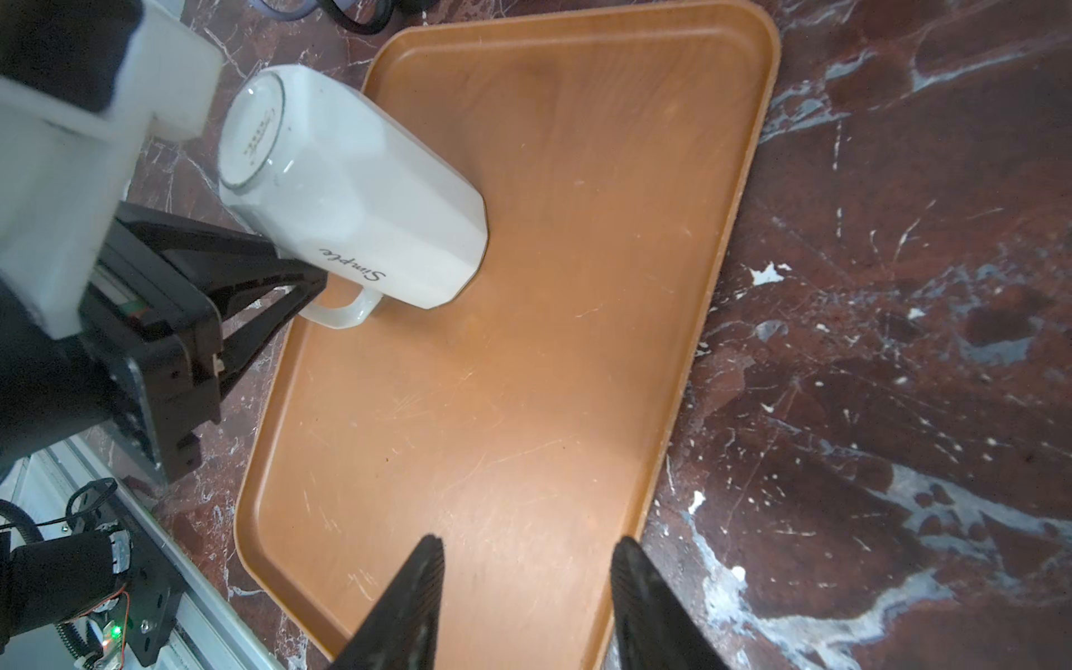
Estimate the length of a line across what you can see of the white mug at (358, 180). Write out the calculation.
Real size ≈ 7.8 cm
Endpoints: (294, 258), (403, 127)
Size in the image = √((403 − 294)² + (258 − 127)²) = 170 px
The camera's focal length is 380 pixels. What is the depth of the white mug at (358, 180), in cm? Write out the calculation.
Distance = focal length × real size ÷ size in the image = 380 × 7.8 ÷ 170 = 17.4 cm
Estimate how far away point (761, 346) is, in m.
0.17
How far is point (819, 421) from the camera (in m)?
0.15
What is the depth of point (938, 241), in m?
0.15
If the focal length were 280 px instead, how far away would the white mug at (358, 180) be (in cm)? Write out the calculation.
Distance = focal length × real size ÷ size in the image = 280 × 7.8 ÷ 170 = 12.8 cm
